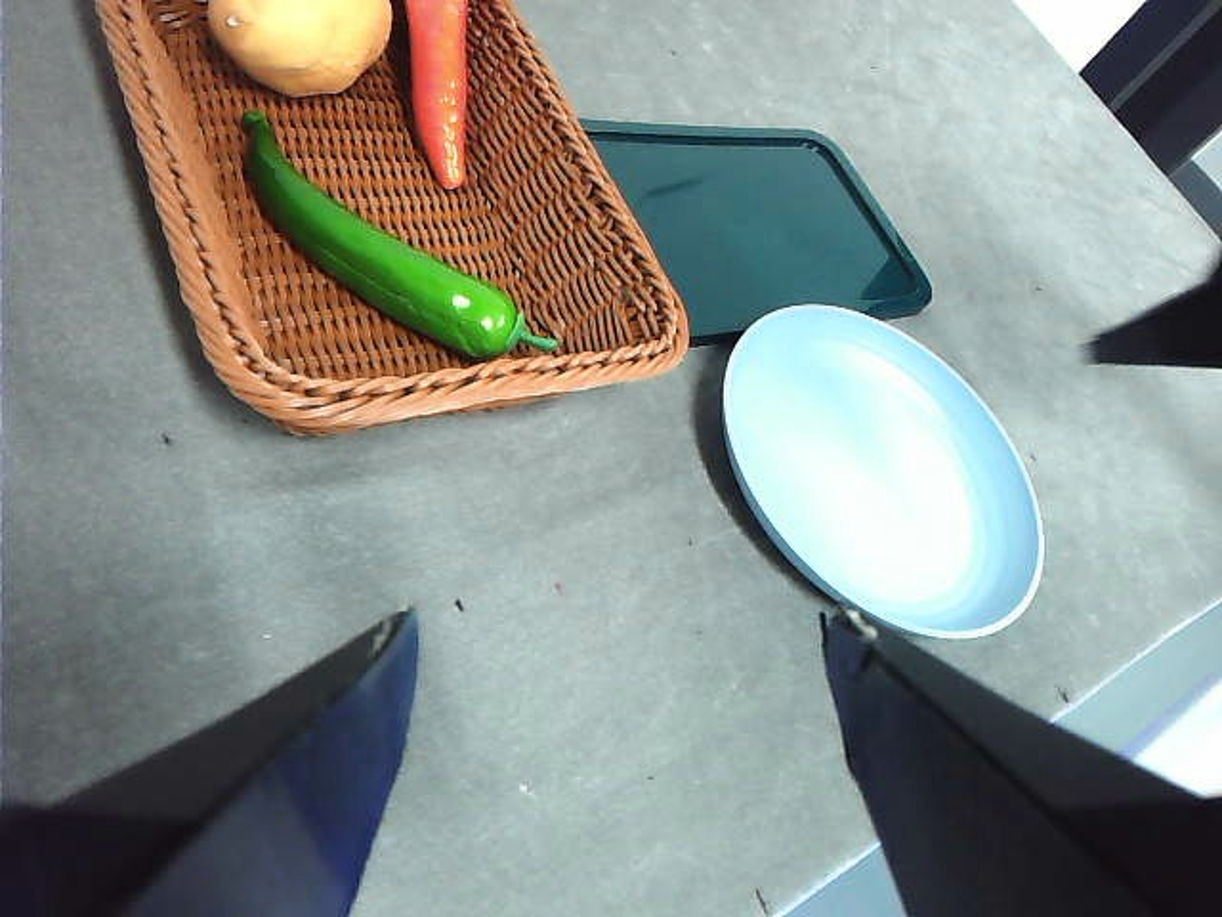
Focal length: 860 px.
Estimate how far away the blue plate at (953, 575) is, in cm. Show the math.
True size ≈ 19.4 cm
Opposite edges: (742, 337), (1019, 614)
Size in the image = √((1019 - 742)² + (614 - 337)²) = 392 px
Depth = focal length × true size / size in the image = 860 × 19.4 / 392 = 42.6 cm
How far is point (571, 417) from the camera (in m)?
0.405
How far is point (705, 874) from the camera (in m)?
0.319
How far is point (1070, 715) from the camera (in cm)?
44.5
